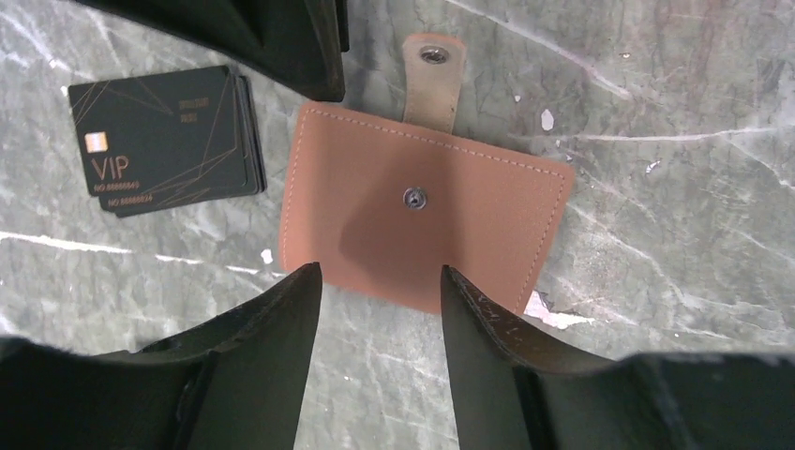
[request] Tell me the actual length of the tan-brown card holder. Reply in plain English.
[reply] My estimate is 10.4 cm.
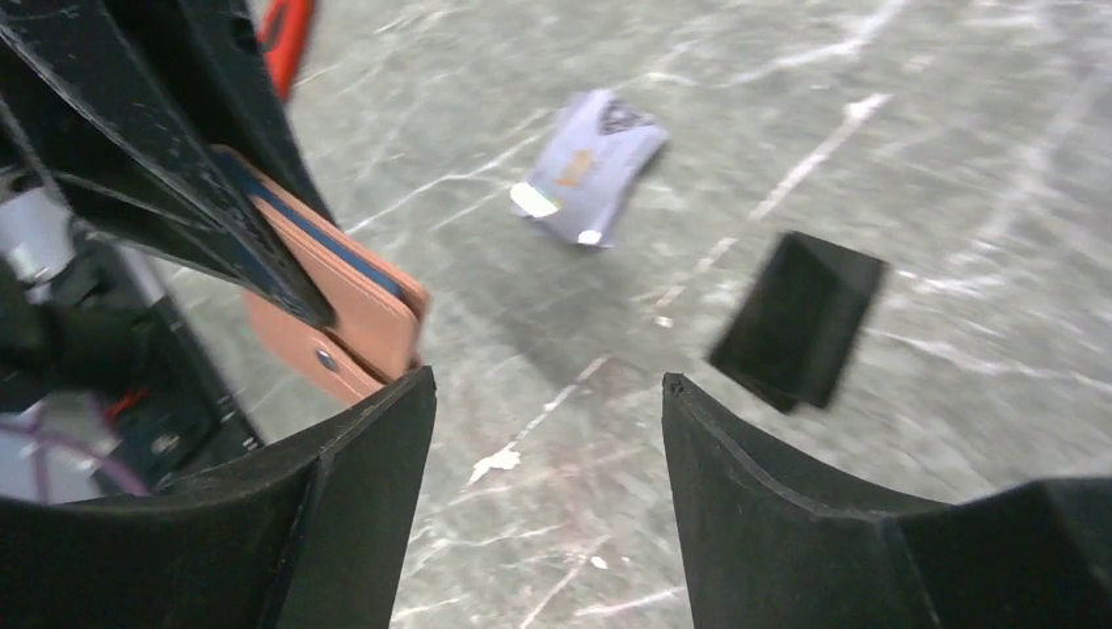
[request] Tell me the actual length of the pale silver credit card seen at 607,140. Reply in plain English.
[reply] My estimate is 8.9 cm.
